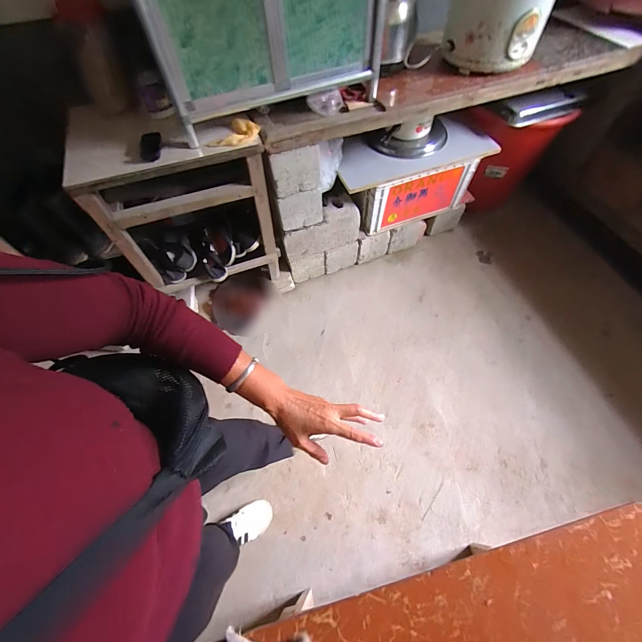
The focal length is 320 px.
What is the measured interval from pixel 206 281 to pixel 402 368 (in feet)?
2.792

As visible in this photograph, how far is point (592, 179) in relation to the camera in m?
1.606

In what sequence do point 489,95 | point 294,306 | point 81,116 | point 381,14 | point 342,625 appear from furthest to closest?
point 294,306 → point 489,95 → point 81,116 → point 381,14 → point 342,625

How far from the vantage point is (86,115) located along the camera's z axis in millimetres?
958

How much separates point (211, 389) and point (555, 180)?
2.005 metres

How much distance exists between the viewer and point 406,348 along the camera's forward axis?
4.375 ft

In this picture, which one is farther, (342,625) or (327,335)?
(327,335)

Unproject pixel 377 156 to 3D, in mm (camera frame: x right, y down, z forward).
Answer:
(225, -648, 1255)

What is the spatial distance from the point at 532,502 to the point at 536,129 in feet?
4.626

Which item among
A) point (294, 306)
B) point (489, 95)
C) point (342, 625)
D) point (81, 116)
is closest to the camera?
point (342, 625)

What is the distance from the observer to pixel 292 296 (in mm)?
1462

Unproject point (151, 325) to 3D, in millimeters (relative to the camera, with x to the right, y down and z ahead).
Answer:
(-188, 5, 353)

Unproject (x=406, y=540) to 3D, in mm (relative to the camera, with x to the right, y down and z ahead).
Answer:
(270, 690, 1001)

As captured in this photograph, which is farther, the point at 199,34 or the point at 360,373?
the point at 360,373

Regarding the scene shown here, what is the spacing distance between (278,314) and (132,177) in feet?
2.449

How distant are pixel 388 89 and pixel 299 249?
0.641 metres

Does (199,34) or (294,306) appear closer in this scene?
(199,34)

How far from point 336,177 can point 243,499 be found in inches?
47.43

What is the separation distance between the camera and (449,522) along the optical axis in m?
1.012

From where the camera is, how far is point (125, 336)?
1.107 ft

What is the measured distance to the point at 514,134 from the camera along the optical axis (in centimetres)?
132.5

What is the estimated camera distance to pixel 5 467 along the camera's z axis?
17.0cm

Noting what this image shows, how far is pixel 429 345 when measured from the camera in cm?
134.2
